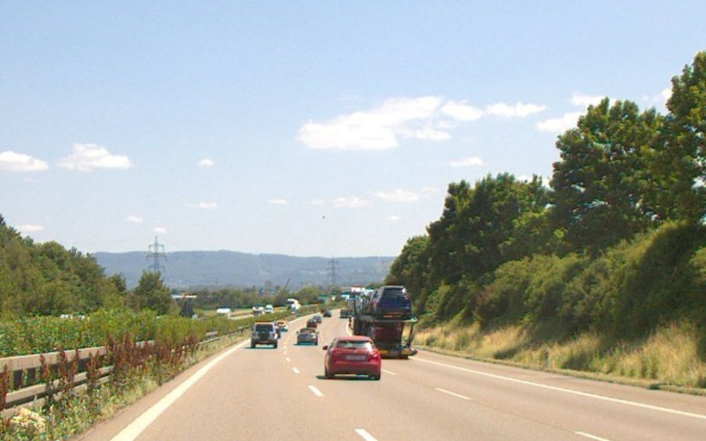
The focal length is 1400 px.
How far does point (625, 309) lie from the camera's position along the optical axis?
69.0 metres

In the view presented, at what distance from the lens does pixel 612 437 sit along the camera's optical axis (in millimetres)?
22235

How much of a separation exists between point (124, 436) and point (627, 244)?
61684 millimetres

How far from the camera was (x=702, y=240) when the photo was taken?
65153 millimetres

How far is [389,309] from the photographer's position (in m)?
77.7

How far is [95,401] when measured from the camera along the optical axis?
932 inches

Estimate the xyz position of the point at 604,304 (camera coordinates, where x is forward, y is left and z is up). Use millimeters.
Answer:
(74375, -13234, -4269)

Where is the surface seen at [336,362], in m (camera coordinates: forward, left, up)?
(45.17, 0.55, -4.39)

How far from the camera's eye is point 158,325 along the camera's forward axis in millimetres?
47238

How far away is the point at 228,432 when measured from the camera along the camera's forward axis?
71.2ft

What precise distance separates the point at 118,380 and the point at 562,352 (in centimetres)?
4274

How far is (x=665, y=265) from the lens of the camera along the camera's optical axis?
2618 inches

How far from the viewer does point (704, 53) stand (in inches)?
2618

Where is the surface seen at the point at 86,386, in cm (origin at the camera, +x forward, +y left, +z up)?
(2464, 476, -283)
